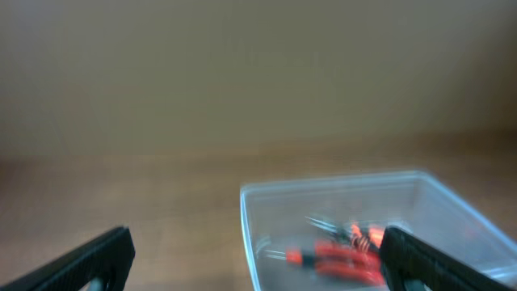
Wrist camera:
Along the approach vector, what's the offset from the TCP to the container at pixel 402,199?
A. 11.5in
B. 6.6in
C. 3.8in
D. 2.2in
A

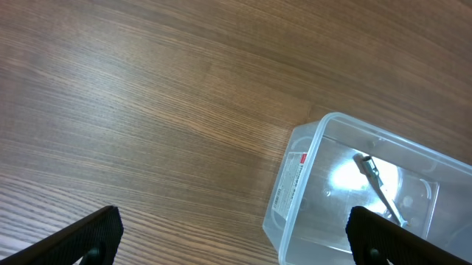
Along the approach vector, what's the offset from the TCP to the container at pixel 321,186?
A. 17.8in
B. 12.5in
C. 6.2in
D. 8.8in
D

